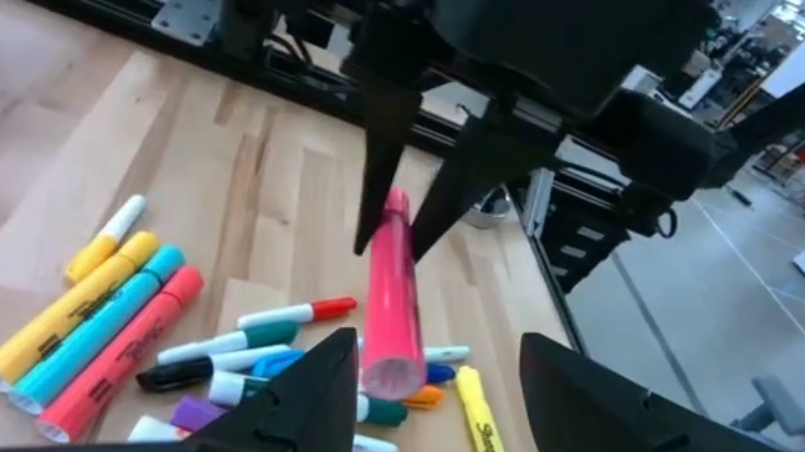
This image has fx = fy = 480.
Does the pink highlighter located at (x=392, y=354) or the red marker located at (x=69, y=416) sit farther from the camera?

red marker

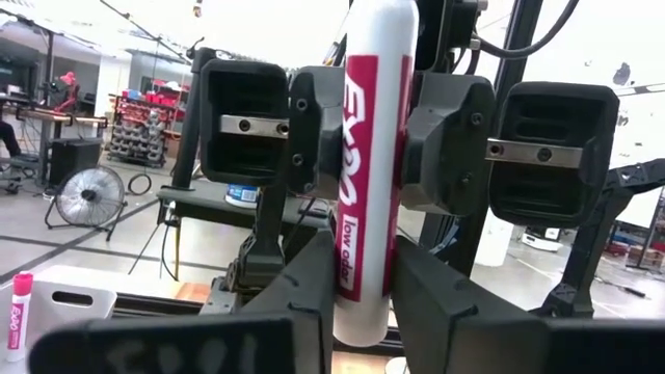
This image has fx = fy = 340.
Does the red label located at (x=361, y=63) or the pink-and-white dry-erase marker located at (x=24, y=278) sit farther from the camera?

pink-and-white dry-erase marker

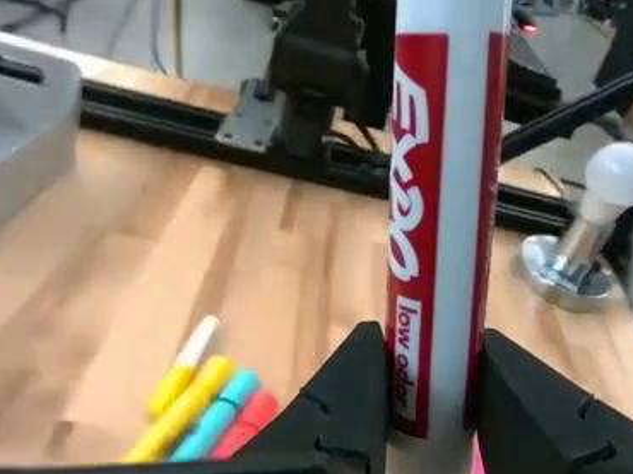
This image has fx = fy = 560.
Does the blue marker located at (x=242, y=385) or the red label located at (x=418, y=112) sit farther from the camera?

blue marker

